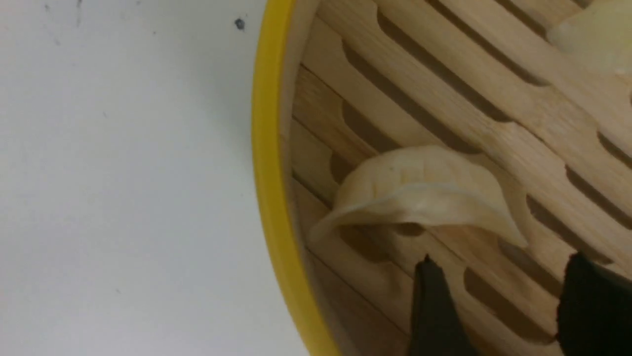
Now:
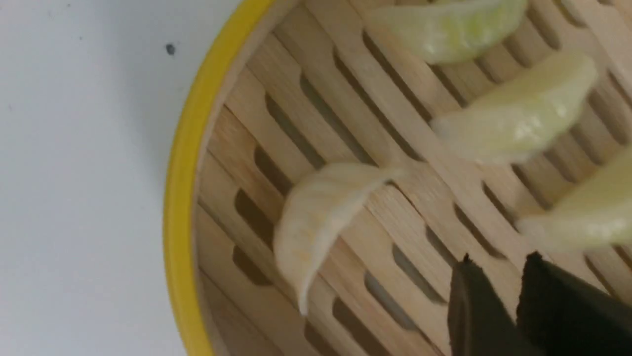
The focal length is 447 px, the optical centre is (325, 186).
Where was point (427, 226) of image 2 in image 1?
[568, 166]
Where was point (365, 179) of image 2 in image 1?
[477, 119]
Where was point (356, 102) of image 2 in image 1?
[451, 30]
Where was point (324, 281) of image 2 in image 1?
[448, 250]
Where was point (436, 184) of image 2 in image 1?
[569, 110]
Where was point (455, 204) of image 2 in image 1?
[599, 133]
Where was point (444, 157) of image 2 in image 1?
[575, 75]
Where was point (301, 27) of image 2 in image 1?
out of view
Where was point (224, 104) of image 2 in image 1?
[300, 63]
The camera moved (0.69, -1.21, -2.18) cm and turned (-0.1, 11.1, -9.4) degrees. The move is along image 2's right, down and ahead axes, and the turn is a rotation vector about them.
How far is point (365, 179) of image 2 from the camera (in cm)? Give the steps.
Match in image 1: (477, 119)
Lens distortion: small
With the camera's turn undone = (477, 119) rotated by (0.1, -11.1, 9.4) degrees = (394, 139)
Shift in y = 139 - 179 = -40 px
Pixels from centre = 139 - 186 = -47 px
Depth = (focal length * move down - pixels from centre * move ahead) / shift = (447 * (-1.21) - (-47) * (-2.18)) / (-40) = (-540.87 - 102.46) / (-40) = -643.33 / (-40) = 16.1 cm
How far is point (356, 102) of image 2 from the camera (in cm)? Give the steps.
Match in image 1: (451, 30)
Lens distortion: small
With the camera's turn undone = (451, 30) rotated by (0.1, -11.1, 9.4) degrees = (384, 50)
Shift in y = 50 - 102 = -52 px
Pixels from centre = 50 - 186 = -136 px
Depth = (focal length * move down - pixels from centre * move ahead) / shift = (447 * (-1.21) - (-136) * (-2.18)) / (-52) = (-540.87 - 296.48) / (-52) = -837.35 / (-52) = 16.1 cm
